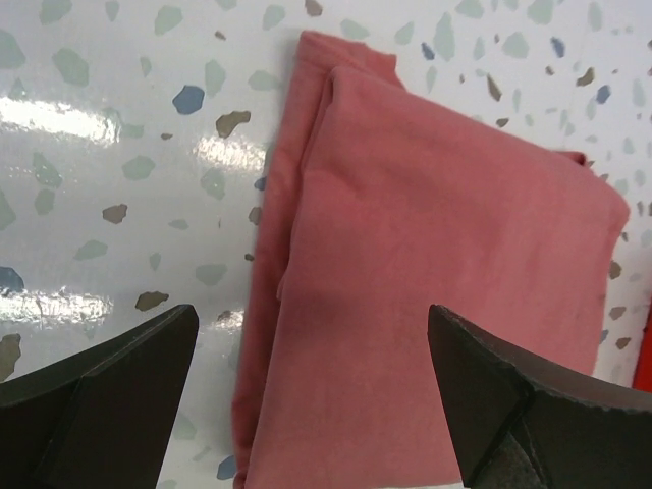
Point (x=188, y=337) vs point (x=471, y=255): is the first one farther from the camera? nope
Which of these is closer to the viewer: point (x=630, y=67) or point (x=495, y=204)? point (x=495, y=204)
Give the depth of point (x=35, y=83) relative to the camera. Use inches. 6.5
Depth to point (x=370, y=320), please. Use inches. 7.9
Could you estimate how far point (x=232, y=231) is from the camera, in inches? 8.0
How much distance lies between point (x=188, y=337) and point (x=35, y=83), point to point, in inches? 5.1
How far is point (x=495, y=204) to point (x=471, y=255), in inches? 1.2
